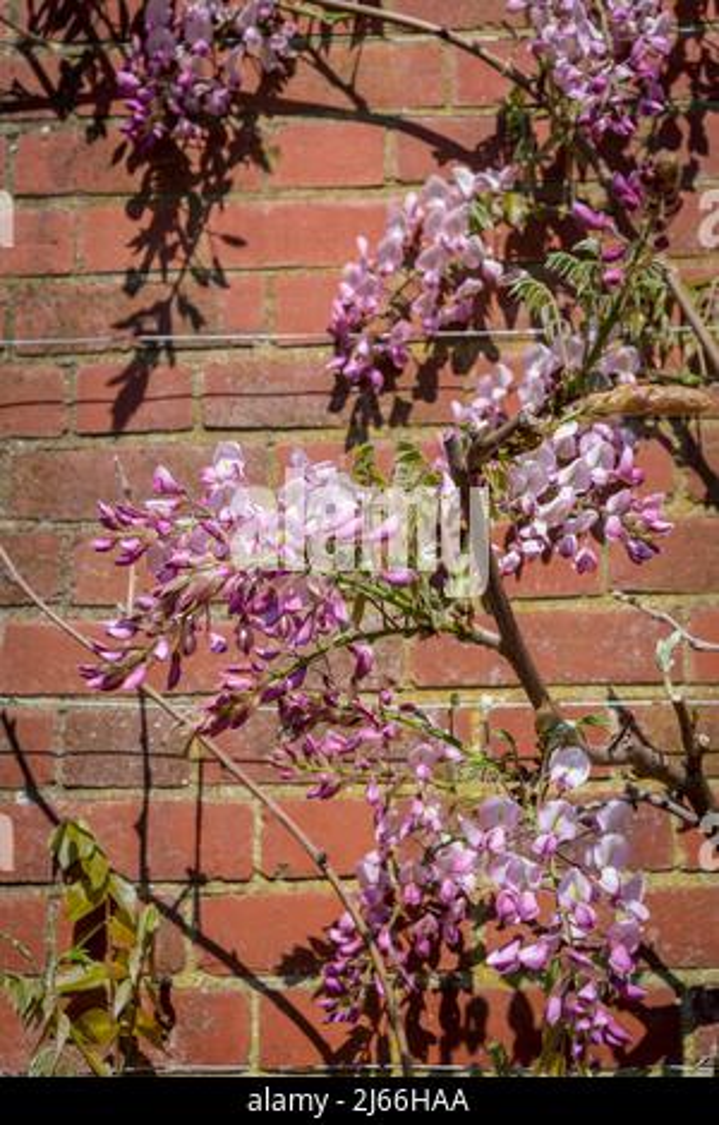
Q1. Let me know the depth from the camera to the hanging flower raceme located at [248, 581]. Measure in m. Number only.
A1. 1.61

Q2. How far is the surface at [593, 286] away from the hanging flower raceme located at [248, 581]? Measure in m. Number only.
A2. 0.62

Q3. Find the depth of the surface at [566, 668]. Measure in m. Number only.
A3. 2.03

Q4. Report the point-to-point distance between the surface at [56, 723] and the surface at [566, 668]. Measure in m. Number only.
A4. 0.50

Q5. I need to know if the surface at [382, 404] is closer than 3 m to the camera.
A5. Yes

